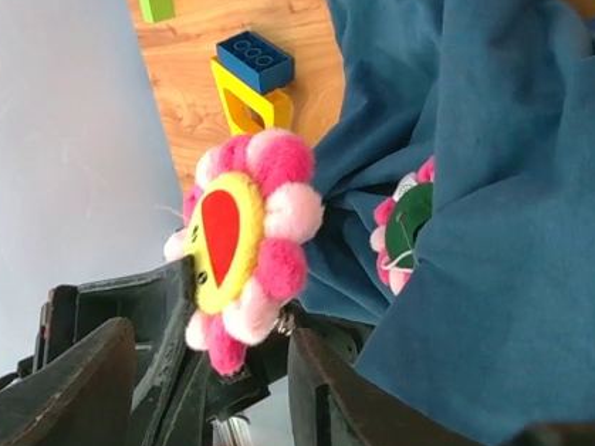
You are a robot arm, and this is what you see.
the point at (243, 257) depth value: 15.6 cm.
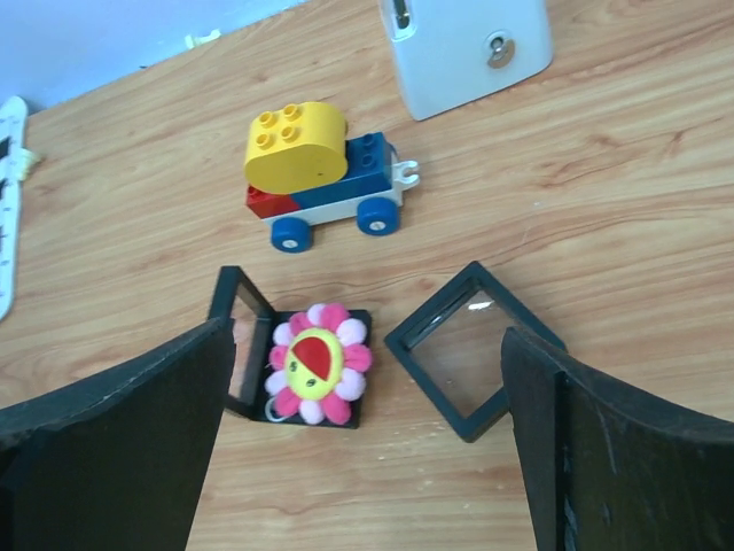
the point at (148, 417) depth value: 9.8 cm.
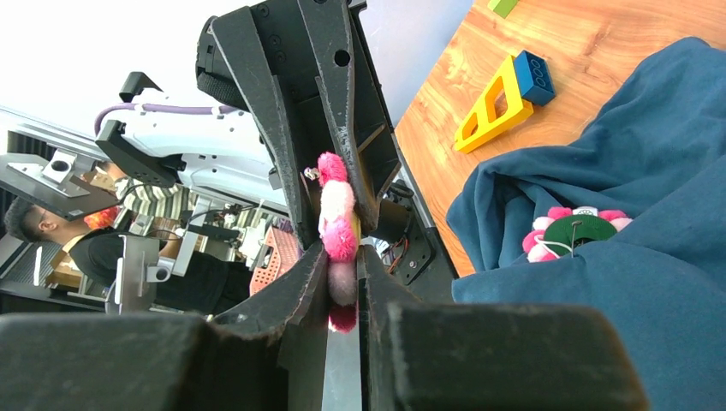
the point at (481, 258) depth value: 33.0 cm.
